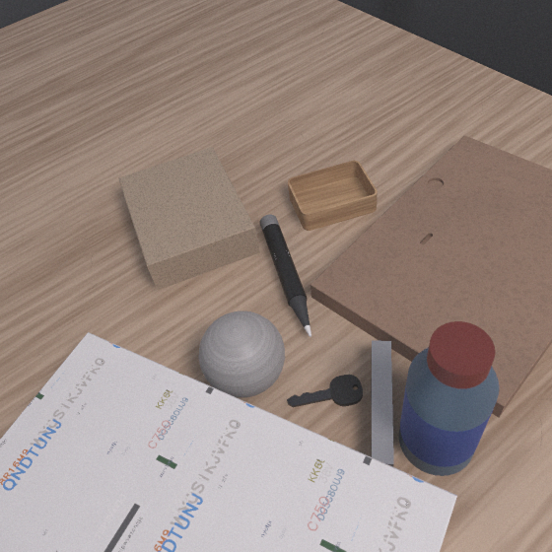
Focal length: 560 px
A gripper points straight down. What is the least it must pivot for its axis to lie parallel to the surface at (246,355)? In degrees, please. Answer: 54
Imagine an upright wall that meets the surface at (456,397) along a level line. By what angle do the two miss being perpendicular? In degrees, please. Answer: 65
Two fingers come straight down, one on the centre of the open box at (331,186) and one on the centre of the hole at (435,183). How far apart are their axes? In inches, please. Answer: 3
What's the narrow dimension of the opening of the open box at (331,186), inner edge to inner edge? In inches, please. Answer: 2
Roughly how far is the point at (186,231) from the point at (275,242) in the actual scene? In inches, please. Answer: 3
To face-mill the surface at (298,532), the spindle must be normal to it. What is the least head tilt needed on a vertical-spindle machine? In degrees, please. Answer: 0
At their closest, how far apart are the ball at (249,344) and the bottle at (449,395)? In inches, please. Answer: 3
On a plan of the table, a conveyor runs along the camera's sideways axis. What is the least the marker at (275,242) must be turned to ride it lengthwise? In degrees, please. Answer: 75
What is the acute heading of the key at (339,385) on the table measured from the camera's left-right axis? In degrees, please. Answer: 10
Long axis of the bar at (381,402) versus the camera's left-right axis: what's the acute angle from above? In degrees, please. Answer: 84
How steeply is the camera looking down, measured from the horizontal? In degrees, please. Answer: 51
